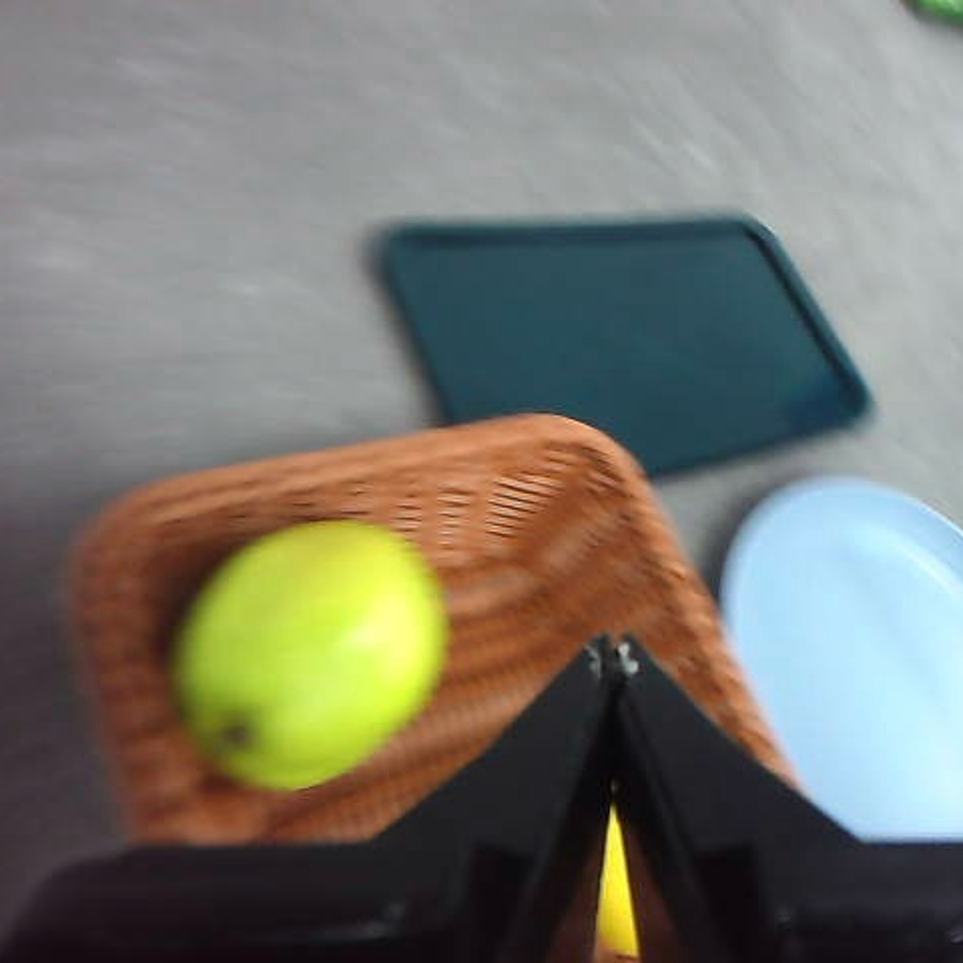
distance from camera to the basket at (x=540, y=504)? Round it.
approx. 14 inches
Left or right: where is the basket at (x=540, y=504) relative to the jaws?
left
